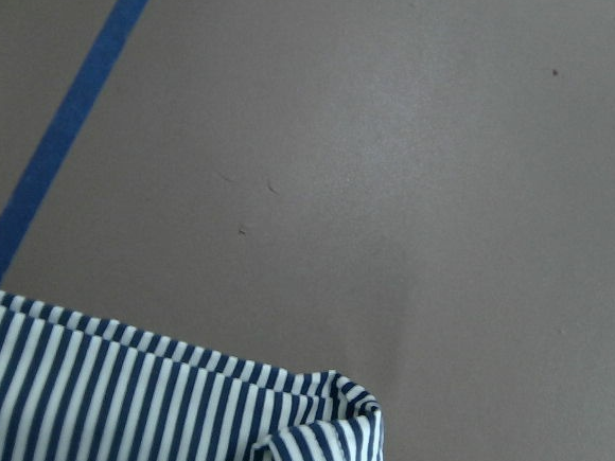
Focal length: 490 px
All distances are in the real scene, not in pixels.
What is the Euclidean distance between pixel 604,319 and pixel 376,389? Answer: 12.1 centimeters
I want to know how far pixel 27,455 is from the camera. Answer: 14.8 centimeters
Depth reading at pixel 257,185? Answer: 19.2 centimeters
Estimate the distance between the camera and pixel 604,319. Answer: 23.2 centimeters
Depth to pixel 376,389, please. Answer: 19.3 centimeters
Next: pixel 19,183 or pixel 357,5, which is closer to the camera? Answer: Pixel 19,183
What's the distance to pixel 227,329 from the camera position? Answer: 17.9 centimeters
